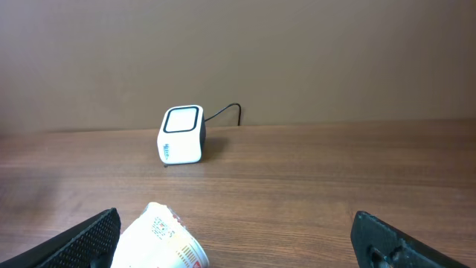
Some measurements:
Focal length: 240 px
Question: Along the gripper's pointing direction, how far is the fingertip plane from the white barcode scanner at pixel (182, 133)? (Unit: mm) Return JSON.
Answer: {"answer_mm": 372}

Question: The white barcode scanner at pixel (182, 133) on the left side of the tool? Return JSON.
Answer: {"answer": true}

